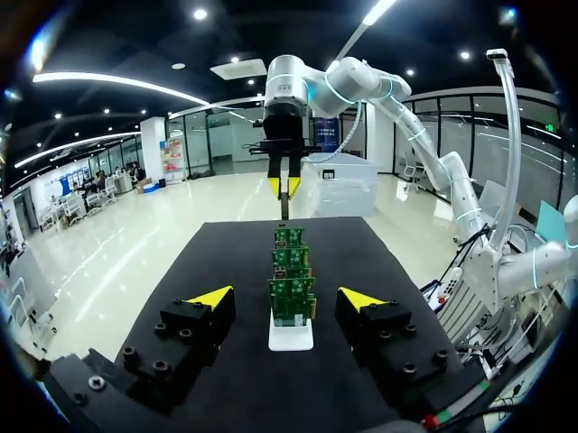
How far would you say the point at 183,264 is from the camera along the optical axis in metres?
0.51

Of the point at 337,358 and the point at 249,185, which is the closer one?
the point at 337,358

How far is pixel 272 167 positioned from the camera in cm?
33.7

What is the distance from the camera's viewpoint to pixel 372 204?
253.0 cm

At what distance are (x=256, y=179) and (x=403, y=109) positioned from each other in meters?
4.53

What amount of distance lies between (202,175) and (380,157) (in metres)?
5.31

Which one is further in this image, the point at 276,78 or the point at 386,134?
the point at 386,134

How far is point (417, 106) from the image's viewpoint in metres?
3.56

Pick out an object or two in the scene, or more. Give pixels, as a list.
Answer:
- slim dark optical module (283, 208)

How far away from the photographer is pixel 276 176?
0.33 metres

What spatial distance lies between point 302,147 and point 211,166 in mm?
5494

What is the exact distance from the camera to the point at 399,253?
182.3cm

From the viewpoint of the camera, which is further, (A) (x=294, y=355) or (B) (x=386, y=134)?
(B) (x=386, y=134)

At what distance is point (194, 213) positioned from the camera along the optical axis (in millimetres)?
2948

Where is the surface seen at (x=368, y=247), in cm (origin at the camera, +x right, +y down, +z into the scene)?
(25.2, 9.1, 58.1)

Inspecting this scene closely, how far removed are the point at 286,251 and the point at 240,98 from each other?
19.413 ft

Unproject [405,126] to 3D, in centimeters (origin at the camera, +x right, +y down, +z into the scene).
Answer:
(44.2, -35.6, 56.7)

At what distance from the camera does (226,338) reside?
297 millimetres
